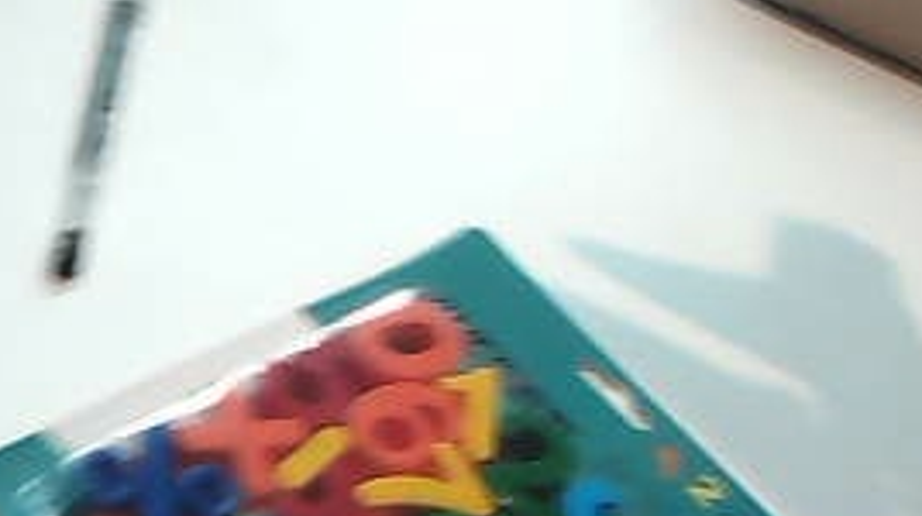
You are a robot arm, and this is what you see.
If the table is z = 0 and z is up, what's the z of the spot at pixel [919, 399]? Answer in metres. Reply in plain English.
It's 0.000 meters up.
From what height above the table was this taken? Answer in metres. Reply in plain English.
It's 0.273 meters up.
